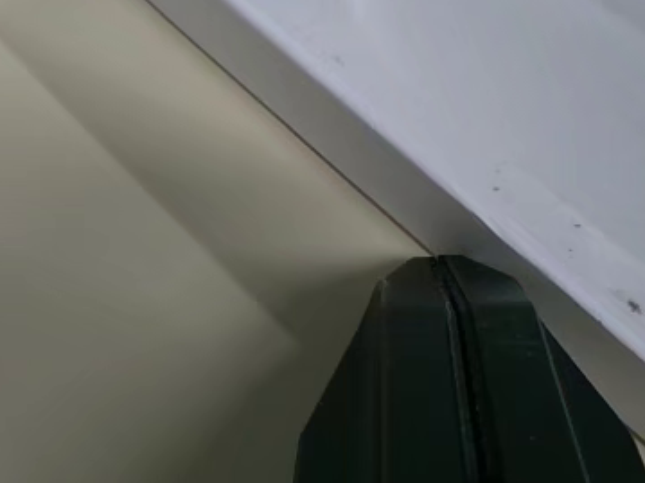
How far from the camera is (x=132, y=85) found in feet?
0.365

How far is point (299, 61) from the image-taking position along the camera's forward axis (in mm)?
93

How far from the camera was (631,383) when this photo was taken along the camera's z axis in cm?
8.4

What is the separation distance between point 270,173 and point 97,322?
32 millimetres

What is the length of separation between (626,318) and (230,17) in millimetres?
66

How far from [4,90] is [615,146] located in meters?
0.094

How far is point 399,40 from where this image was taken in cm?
11.2

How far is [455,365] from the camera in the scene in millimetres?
66

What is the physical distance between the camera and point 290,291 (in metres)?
0.099

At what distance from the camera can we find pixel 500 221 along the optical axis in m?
0.085

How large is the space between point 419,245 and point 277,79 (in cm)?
3.1

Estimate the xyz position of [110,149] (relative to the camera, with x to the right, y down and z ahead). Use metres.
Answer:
(-0.031, -0.014, 0.106)

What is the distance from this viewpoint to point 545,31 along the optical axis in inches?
4.63

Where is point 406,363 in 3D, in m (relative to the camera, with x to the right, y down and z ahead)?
(0.008, 0.011, 0.065)

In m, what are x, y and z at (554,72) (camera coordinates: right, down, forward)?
(0.039, -0.028, 0.114)

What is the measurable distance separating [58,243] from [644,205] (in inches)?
3.36

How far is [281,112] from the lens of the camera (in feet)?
0.349

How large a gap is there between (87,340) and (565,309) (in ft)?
0.200
